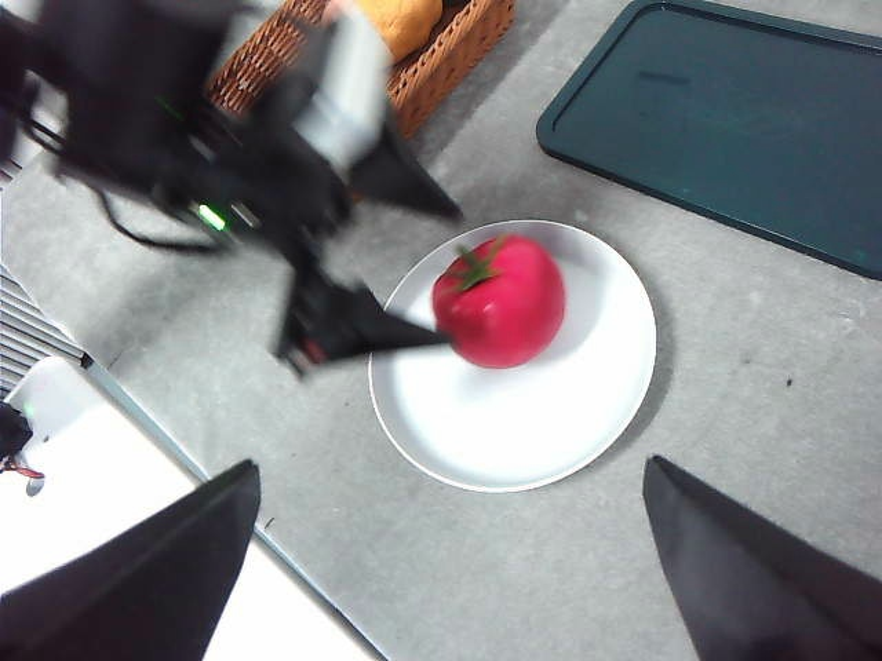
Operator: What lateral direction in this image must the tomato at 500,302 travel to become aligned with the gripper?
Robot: Left.
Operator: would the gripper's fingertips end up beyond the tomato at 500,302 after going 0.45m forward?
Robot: Yes.
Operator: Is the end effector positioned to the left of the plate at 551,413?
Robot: Yes.
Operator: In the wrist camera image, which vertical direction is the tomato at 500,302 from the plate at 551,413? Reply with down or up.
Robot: Up.
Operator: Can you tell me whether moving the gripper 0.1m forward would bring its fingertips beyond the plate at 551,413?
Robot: No.
